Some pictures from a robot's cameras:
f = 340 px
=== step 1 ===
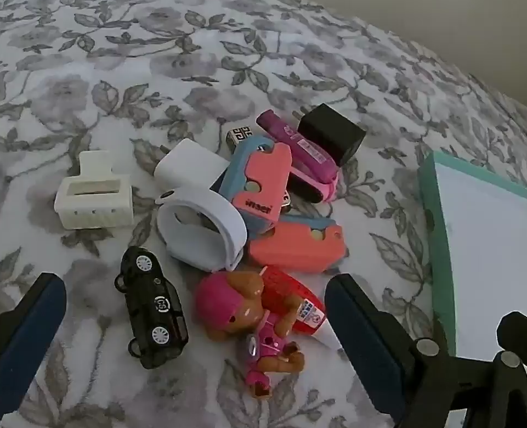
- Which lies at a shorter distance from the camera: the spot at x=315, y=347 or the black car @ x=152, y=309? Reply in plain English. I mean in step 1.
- Pretty sure it's the black car @ x=152, y=309.
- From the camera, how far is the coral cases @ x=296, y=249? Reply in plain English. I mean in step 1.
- 22.9 cm from the camera.
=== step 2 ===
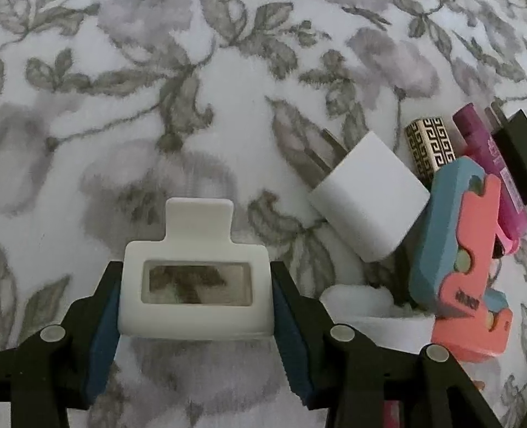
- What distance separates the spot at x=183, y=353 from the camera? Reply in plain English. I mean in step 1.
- About 19.4 cm.
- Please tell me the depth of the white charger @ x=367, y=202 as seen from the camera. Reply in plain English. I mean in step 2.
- Depth: 13.6 cm.
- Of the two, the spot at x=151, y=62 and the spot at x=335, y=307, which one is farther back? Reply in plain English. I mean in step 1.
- It's the spot at x=151, y=62.
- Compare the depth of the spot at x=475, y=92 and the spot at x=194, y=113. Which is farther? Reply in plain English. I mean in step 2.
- That's the spot at x=475, y=92.
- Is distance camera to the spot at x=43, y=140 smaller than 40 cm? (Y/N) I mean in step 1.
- Y
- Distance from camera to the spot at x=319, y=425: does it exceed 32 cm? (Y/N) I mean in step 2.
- N
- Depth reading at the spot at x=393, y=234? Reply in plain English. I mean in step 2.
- It's about 13.5 cm away.
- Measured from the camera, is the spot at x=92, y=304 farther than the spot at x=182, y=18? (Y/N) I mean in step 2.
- N
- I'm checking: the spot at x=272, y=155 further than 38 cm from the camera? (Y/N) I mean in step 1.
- N
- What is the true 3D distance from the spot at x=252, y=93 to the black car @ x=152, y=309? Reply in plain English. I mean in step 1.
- About 24.0 cm, straight-line.
